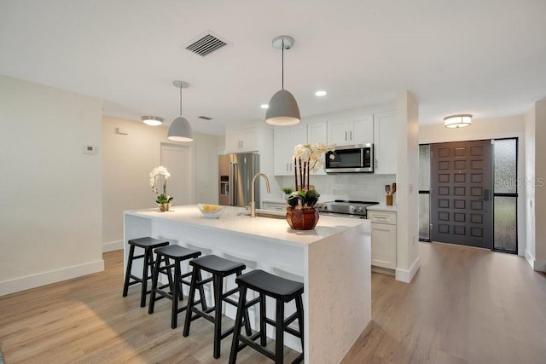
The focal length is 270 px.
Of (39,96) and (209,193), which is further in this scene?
(209,193)

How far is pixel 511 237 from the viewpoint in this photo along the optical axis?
4.70 meters

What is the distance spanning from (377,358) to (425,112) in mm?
3825

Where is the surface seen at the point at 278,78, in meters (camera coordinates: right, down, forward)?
(0.06, -1.13, 2.91)

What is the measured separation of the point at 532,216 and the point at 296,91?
12.8ft

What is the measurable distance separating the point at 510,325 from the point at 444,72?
2446mm

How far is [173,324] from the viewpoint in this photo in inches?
90.0

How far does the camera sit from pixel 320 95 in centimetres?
342

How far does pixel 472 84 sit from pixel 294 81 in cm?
206

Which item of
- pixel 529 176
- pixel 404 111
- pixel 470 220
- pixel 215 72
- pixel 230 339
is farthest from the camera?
pixel 470 220

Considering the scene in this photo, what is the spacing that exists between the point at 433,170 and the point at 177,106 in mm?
4949

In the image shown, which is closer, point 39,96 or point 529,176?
point 39,96

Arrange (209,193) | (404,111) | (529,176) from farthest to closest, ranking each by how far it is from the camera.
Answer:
(209,193) → (529,176) → (404,111)

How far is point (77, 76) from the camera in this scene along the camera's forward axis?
288 centimetres

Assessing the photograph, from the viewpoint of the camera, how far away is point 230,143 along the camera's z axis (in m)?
5.43

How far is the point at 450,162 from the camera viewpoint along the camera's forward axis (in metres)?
5.14

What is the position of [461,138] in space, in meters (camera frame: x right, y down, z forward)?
(3.53, -0.82, 4.98)

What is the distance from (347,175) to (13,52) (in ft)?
14.4

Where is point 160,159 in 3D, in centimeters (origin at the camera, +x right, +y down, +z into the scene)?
(-235, -47, 557)

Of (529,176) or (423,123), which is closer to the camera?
(529,176)

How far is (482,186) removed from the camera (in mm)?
4855

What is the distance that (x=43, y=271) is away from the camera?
3227mm

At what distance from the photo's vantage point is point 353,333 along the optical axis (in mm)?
2088
